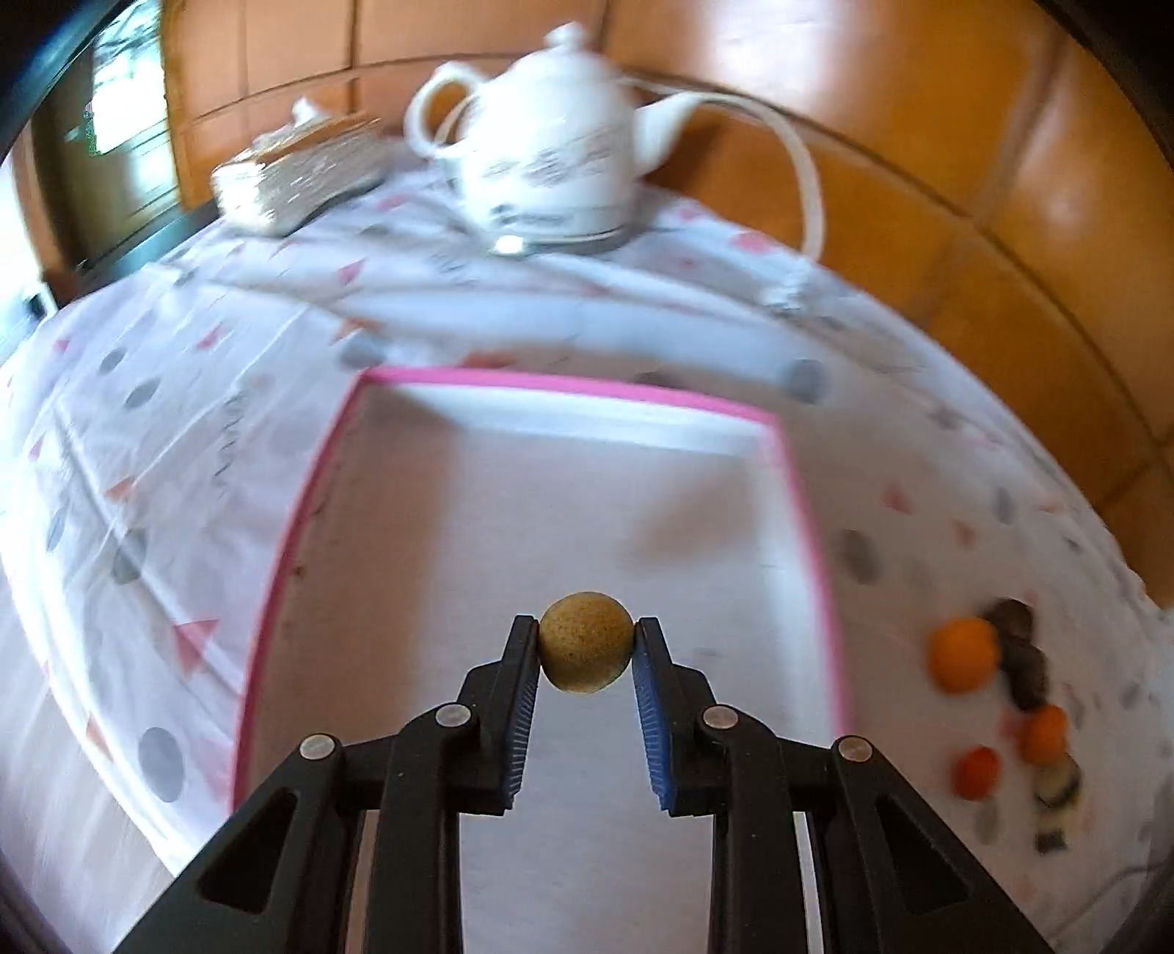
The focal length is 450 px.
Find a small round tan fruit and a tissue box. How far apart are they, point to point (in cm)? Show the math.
Small round tan fruit: pixel (585, 643), depth: about 10.6 cm
Tissue box: pixel (294, 179), depth: about 27.7 cm
Offset across the image: about 44.9 cm
Depth offset = 27.7 - 10.6 = 17.1 cm
Distance = sqrt(offset across the image^2 + depth offset^2) = sqrt(44.9^2 + 17.1^2) = 48.0 cm
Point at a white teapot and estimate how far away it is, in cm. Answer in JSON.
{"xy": [547, 139], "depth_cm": 22.8}
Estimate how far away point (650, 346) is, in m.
0.245
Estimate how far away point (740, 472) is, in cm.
20.4
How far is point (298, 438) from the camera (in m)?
0.185
